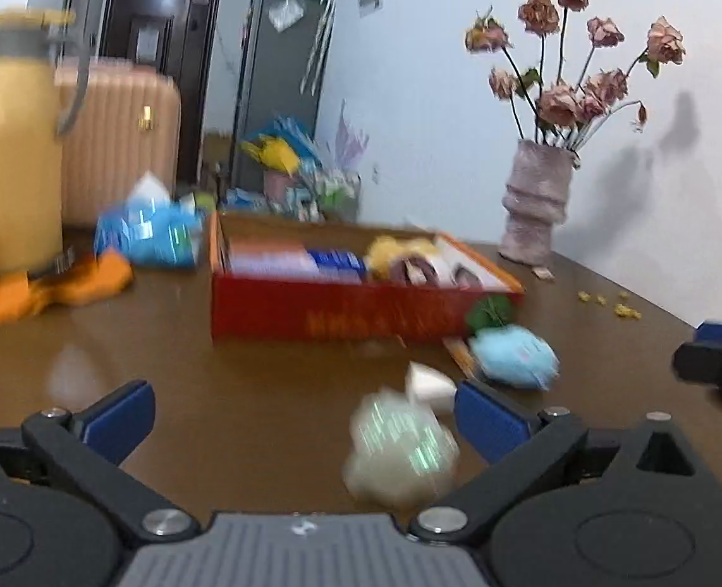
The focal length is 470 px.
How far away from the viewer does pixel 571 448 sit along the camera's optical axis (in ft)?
0.274

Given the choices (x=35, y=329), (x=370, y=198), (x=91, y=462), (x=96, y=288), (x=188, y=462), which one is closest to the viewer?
(x=91, y=462)

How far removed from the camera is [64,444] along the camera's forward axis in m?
0.073

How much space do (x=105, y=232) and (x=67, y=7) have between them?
12.090 feet

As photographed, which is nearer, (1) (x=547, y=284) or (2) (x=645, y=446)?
(2) (x=645, y=446)

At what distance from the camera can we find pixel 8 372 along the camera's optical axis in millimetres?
288

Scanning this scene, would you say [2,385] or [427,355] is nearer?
[2,385]

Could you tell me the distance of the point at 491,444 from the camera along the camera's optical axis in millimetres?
120

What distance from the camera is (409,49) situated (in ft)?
6.038

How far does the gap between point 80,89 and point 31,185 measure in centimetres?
12.2

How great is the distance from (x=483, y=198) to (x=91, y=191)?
1130 millimetres

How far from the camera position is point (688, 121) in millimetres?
710

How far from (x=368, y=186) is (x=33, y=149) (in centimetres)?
193.2

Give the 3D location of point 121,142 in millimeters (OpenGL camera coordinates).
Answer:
(-330, 209, -571)

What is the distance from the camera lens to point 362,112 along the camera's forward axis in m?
2.345

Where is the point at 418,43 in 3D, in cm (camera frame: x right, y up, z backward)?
(26.2, 103.0, -176.7)

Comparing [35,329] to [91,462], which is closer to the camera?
[91,462]

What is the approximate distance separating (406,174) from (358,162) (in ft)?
1.887

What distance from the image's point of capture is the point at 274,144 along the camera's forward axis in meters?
2.796

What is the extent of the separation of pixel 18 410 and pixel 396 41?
7.029ft

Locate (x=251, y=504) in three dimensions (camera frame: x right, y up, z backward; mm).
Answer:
(-60, -123, -249)

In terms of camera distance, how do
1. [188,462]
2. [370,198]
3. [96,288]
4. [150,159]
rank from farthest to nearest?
[370,198] > [150,159] > [96,288] > [188,462]

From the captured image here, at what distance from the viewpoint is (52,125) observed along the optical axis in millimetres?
423
